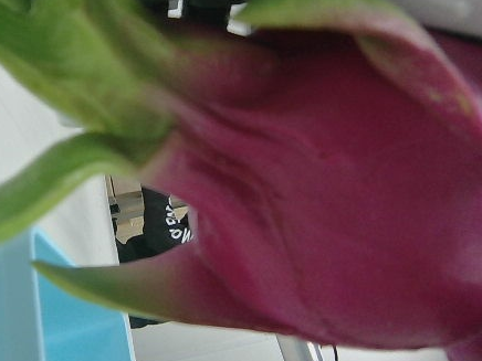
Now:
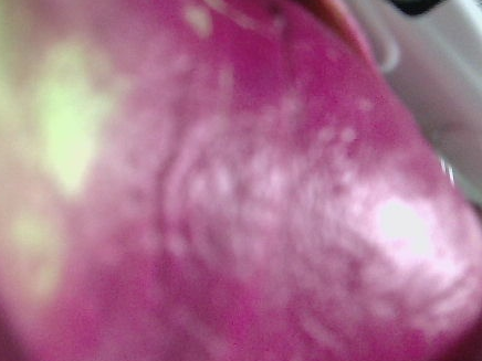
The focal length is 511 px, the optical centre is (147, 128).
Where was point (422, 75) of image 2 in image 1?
out of view
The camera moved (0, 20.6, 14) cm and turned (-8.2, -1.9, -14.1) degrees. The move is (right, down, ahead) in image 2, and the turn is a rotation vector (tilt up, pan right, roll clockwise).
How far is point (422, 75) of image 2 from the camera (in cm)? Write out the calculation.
Same point in image 1: out of view, so can't triangulate
Depth ≈ 19.4 cm
